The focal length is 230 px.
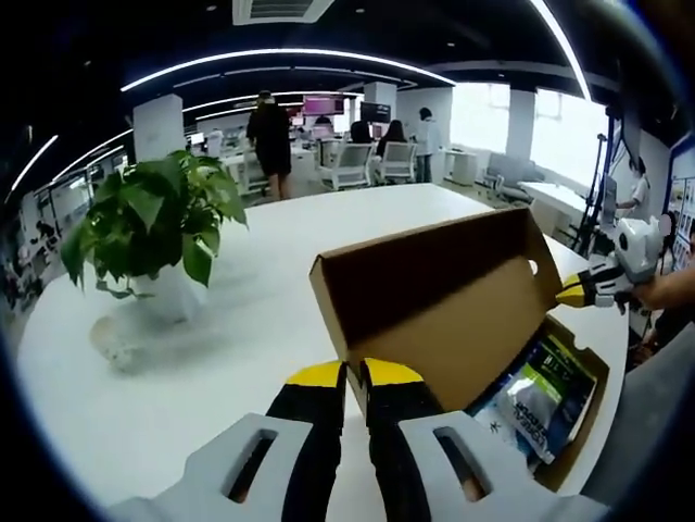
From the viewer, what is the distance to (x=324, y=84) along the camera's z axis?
17.252 feet

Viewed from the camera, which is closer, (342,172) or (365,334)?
(365,334)

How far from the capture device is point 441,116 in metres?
4.995

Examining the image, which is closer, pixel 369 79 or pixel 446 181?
pixel 446 181

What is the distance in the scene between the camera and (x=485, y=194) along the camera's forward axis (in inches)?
158.47

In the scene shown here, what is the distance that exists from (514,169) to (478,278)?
497.5cm

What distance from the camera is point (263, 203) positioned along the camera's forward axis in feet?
8.901

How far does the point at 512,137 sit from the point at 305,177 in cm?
446.9

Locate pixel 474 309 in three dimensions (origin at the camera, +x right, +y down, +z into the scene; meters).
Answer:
(0.111, 0.047, 0.193)

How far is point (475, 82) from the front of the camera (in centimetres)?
380.7

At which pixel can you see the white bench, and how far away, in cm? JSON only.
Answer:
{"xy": [272, 326], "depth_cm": 35.0}

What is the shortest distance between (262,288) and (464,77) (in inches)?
254.36

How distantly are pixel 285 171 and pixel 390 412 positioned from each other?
287.2cm

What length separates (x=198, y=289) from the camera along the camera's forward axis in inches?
14.02

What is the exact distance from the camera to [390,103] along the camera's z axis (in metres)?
5.764

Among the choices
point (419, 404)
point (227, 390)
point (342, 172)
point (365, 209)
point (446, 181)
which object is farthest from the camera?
point (446, 181)

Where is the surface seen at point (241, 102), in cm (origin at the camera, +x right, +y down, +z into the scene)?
(-320.4, -437.2, 474.0)

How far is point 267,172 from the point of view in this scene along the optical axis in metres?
2.474
